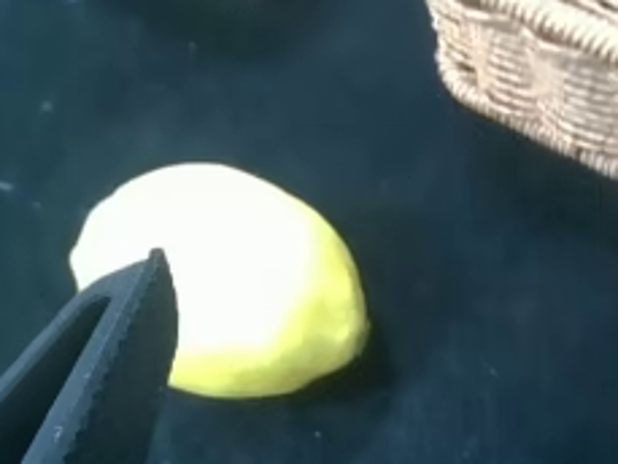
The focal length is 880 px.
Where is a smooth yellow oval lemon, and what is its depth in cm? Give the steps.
Pixel: (263, 268)
Endpoints: (134, 179), (315, 376)
Span in pixels = sqrt((315 - 134)^2 + (376 - 179)^2) = 268 px
Real span ≈ 7.8 cm
Distance = focal length * real span / span in pixels = 880 * 7.8 / 268 = 25.6 cm
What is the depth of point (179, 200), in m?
0.246
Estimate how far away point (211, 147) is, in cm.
32.1
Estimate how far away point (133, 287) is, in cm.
11.2
